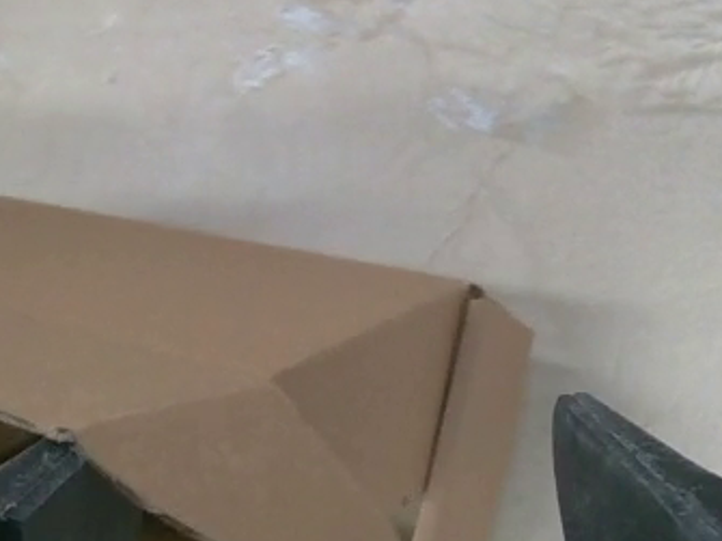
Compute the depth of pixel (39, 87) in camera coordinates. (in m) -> I'd estimate 0.37 metres.
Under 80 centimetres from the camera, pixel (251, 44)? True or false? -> true
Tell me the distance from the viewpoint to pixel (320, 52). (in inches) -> About 13 inches.
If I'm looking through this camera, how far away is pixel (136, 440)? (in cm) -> It's 14 centimetres away.
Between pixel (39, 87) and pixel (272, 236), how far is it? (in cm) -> Looks like 12 centimetres.
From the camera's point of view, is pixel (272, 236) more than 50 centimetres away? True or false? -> false
